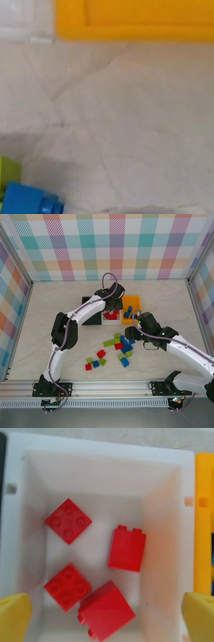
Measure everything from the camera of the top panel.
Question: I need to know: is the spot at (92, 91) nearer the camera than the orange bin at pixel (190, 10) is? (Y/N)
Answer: N

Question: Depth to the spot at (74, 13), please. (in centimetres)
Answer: about 21.7 cm

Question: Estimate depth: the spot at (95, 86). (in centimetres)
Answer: about 24.9 cm

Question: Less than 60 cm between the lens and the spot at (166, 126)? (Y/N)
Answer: Y

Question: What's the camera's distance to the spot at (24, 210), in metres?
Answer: about 0.203 m

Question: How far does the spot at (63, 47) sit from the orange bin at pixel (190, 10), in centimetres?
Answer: about 7.8 cm

